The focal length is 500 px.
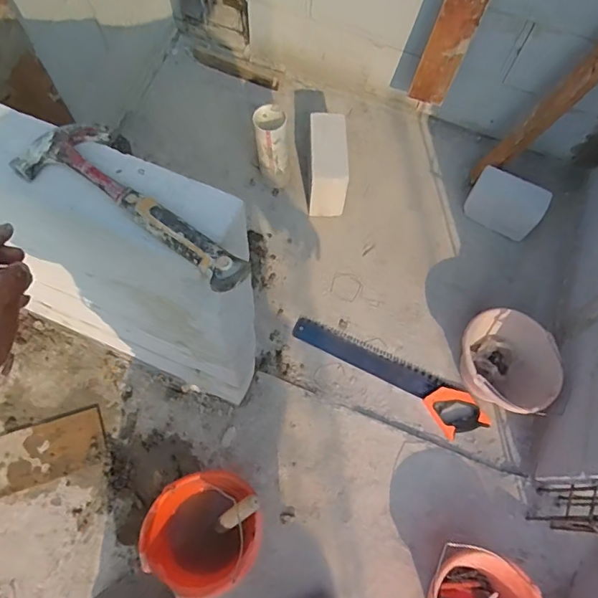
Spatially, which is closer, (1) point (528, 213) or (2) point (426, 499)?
(2) point (426, 499)

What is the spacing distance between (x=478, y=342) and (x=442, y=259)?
28.4cm

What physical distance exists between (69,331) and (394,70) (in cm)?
128.0

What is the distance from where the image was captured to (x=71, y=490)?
1228mm

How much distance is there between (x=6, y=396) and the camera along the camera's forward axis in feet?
4.349

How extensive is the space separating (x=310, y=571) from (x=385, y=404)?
1.476 ft

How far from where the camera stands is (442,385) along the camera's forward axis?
4.472 feet

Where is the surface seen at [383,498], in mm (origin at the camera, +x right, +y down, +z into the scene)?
(212, 498, 1239)

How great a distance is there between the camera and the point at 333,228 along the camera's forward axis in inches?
61.01

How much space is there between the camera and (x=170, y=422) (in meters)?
1.289

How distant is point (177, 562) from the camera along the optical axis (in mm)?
1071

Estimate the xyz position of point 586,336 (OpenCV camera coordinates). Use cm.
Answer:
(71.7, 9.4, 124.2)

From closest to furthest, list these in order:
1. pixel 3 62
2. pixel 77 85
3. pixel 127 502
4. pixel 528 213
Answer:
pixel 3 62
pixel 127 502
pixel 77 85
pixel 528 213

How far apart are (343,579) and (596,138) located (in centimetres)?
147.0

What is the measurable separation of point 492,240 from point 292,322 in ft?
2.225

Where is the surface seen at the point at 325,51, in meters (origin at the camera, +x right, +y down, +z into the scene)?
(0.086, -0.812, 1.634)

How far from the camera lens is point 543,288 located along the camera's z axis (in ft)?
4.731

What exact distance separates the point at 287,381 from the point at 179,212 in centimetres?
88.5

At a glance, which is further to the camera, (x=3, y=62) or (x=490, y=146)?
(x=490, y=146)

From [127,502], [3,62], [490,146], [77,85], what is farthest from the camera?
[490,146]

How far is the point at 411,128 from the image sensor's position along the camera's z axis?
170.3 cm

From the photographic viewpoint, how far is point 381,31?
153.7 cm

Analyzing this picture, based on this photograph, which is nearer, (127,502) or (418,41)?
(127,502)
